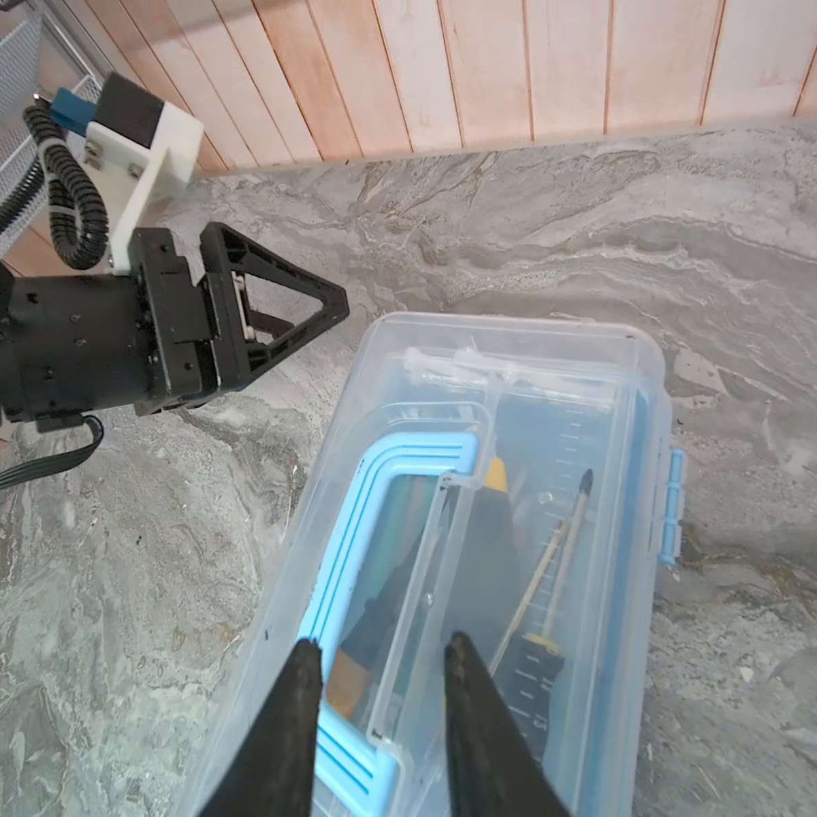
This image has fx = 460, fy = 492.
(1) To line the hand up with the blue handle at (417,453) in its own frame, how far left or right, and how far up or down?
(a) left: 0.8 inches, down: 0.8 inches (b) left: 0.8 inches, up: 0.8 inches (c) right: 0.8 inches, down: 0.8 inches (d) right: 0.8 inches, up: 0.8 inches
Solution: c
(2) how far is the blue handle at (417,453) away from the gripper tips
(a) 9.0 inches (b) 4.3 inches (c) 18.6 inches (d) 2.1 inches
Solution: b
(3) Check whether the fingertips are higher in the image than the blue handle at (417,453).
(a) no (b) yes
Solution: a
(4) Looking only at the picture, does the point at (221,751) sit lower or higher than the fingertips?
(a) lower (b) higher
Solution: a
